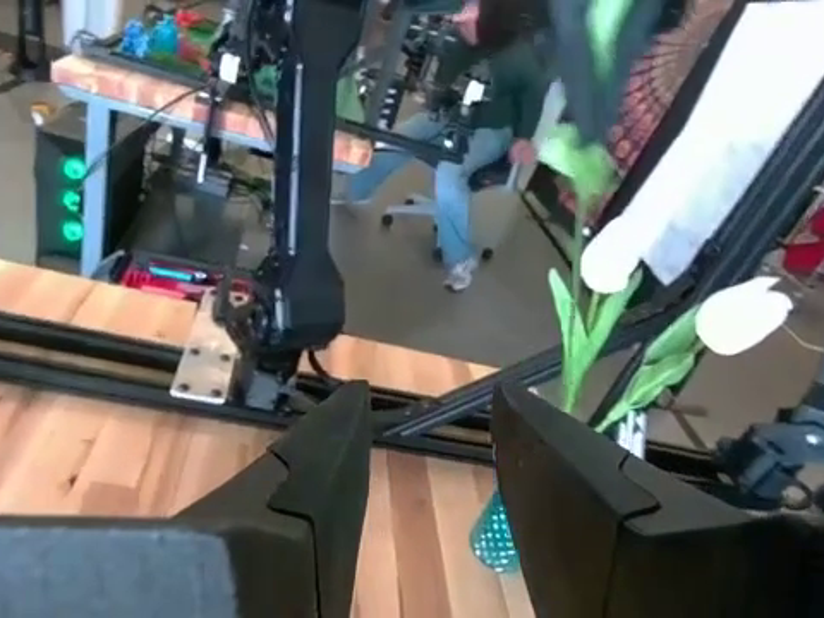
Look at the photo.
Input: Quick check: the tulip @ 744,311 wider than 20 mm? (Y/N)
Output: Y
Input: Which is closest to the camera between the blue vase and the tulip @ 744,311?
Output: The tulip
